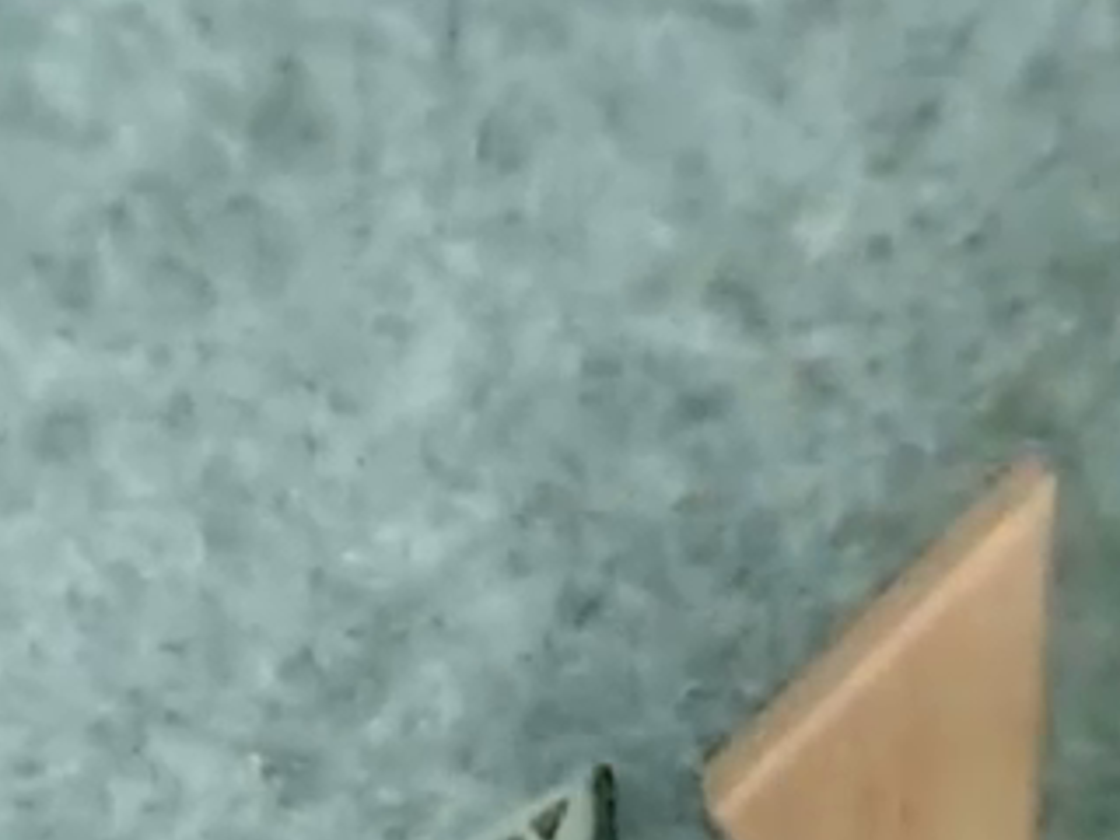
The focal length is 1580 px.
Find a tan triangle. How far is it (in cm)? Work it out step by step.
Location: (911, 764)
Endpoints: (724, 743), (1042, 760)
Span in the image = √((1042 − 724)² + (760 − 743)²) = 318 px
True span ≈ 2.4 cm
Distance = focal length × true span ÷ span in the image = 1580 × 2.4 ÷ 318 = 11.9 cm
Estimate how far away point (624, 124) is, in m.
0.103
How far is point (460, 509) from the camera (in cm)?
11.2
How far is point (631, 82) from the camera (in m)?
0.102
